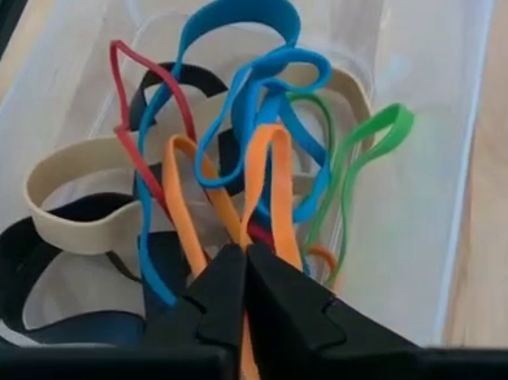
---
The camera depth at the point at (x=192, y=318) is 6.5 centimeters.
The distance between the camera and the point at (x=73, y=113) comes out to 19.0 centimeters.
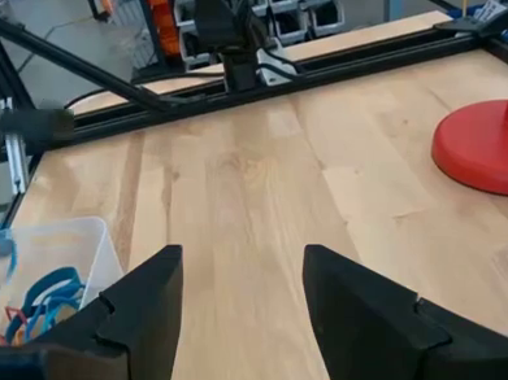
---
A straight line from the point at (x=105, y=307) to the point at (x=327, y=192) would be 43.4 centimeters long.
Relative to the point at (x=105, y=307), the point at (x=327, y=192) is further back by 42.1 centimeters.
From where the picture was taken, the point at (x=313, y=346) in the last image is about 34.9 centimeters away.
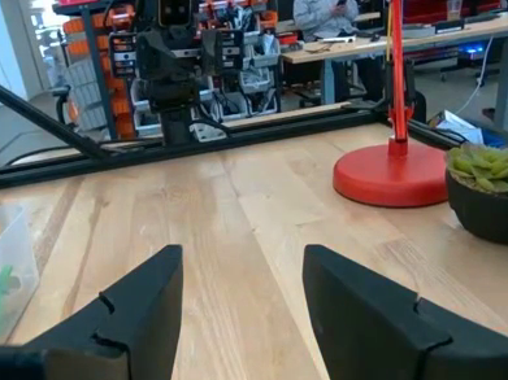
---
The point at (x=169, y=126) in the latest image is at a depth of 72.4 centimeters.
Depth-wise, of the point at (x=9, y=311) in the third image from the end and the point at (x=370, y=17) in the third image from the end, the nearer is the point at (x=9, y=311) in the third image from the end.
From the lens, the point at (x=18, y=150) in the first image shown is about 18.2 centimeters away.
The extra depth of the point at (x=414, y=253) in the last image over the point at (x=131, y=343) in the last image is 35.1 centimeters.
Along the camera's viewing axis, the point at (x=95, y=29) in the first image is 20.6 centimeters out.
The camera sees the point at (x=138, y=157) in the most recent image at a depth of 71.9 centimeters.
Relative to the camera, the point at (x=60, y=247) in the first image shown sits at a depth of 14.6 centimeters.
